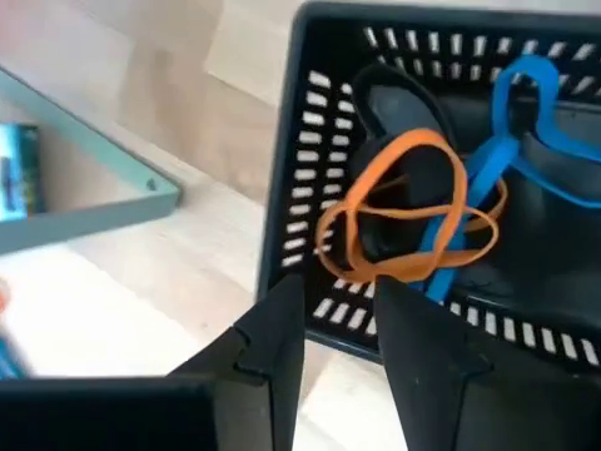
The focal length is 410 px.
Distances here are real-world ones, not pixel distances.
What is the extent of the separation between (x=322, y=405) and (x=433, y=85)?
6.45 inches

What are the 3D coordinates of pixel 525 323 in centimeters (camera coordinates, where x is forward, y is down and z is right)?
(15.8, 3.9, 8.9)

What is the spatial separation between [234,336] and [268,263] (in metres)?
0.08

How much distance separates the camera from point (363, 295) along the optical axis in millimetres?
171

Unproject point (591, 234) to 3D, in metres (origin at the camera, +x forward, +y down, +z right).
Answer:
(0.150, 0.004, 0.110)

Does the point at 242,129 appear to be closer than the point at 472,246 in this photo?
No

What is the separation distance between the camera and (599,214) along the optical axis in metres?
0.15

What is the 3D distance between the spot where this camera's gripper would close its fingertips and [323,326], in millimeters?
46

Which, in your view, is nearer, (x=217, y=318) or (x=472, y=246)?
(x=472, y=246)

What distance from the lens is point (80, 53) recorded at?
0.24 meters

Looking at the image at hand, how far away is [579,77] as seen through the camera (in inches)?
4.96

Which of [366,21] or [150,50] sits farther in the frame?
[150,50]

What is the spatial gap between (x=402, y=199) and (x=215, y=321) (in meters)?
0.13

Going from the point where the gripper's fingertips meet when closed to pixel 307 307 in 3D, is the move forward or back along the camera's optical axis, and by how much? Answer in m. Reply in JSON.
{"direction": "forward", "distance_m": 0.049}

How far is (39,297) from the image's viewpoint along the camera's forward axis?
290 millimetres

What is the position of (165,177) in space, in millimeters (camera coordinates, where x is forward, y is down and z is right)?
(228, -27, -75)

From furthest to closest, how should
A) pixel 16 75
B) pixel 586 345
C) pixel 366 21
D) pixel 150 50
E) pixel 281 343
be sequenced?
pixel 16 75 → pixel 150 50 → pixel 586 345 → pixel 366 21 → pixel 281 343

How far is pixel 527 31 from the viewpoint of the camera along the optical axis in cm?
10.8

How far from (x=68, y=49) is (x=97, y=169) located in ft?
0.24

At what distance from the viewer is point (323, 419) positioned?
0.21 m

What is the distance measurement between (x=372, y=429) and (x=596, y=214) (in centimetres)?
14.0

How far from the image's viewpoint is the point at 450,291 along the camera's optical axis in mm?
173

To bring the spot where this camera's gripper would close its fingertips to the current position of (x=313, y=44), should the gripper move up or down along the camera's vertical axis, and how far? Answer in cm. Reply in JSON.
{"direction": "up", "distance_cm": 7.7}

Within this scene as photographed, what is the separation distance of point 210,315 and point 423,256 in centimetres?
12.9

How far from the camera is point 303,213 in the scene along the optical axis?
6.31 inches

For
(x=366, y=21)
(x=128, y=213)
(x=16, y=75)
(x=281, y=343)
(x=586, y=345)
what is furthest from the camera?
(x=16, y=75)

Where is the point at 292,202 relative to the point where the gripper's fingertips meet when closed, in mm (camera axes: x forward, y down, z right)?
(43, -26, -15)
